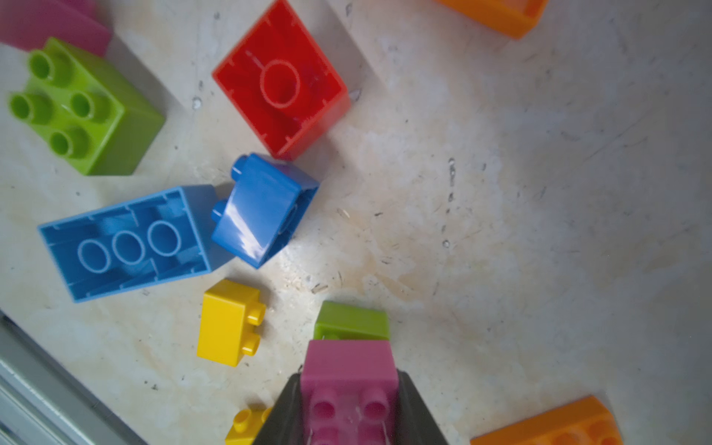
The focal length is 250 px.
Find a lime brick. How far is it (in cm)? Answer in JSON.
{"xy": [352, 321], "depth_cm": 10.6}
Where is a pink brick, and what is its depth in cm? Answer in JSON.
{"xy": [348, 365], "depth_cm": 7.8}
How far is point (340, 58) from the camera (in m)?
0.096
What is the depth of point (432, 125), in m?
0.099
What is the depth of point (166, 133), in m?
0.109
